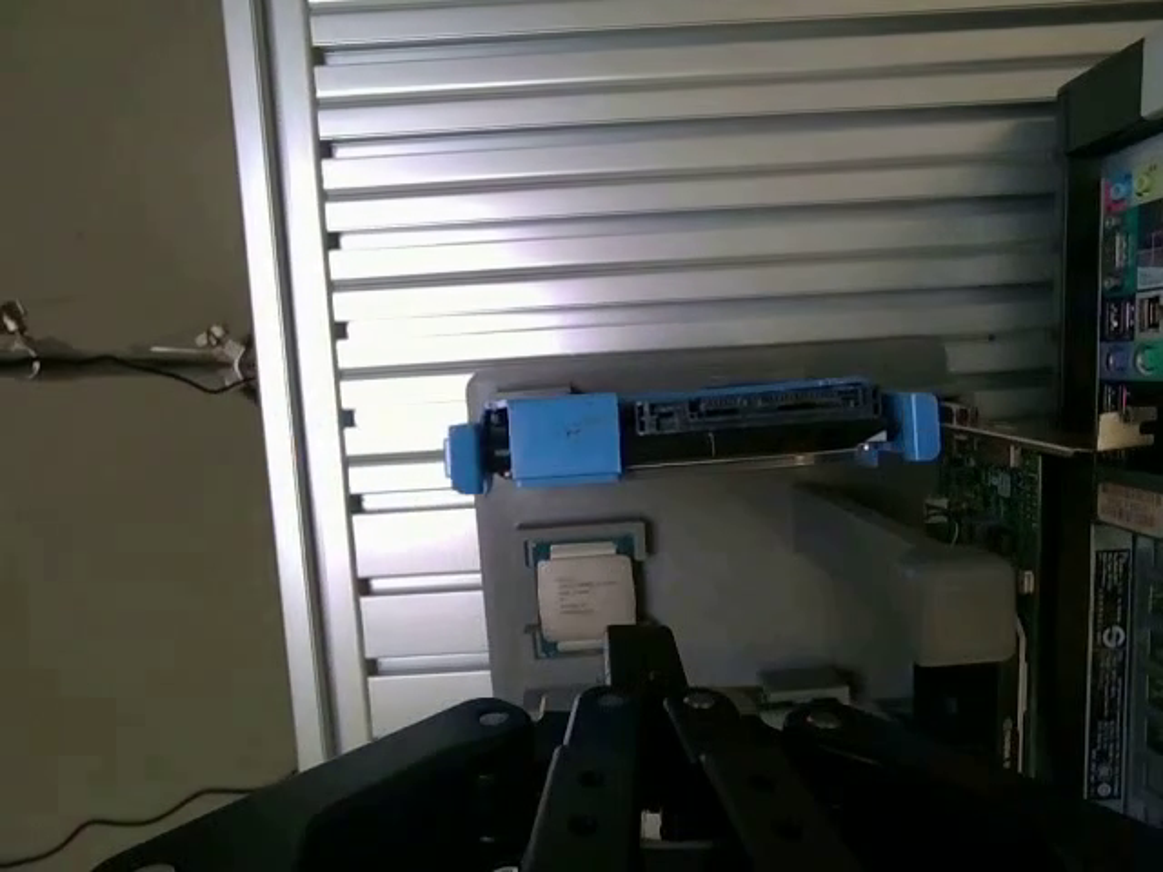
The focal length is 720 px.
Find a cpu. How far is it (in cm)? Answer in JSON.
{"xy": [587, 594], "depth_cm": 30.8}
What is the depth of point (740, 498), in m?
0.320
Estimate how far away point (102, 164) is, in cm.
111.2
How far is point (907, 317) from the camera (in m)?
0.321
